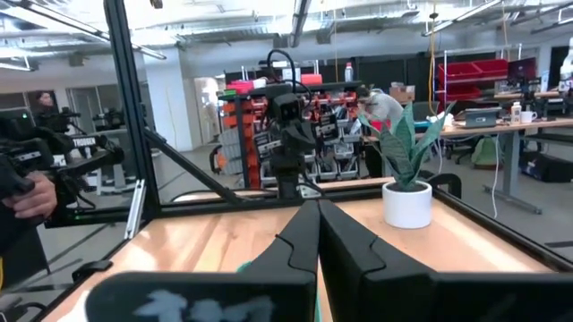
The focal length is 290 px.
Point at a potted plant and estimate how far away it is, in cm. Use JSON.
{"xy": [406, 192], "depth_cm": 58.7}
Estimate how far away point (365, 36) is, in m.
4.605
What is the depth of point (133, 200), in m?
0.693
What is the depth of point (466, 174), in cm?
347.0
